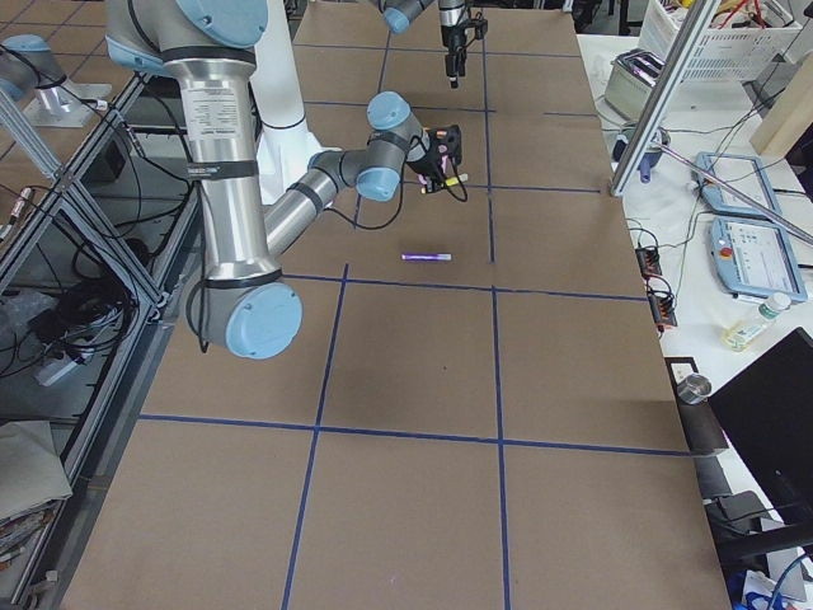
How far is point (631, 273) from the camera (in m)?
1.27
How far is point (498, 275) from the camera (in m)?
1.27
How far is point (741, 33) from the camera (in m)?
1.82
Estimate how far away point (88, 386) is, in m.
1.86
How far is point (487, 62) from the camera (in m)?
1.89
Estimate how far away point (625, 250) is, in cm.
131.4
